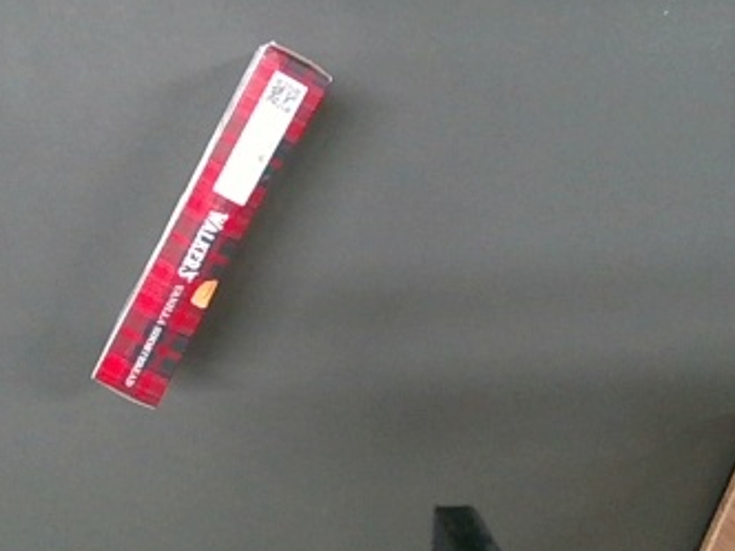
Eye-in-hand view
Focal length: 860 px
depth reading for the point at (454, 25):
549 mm
est. distance the point at (5, 43) to the point at (262, 144):
187 mm
camera depth of the point at (262, 144):
463 mm
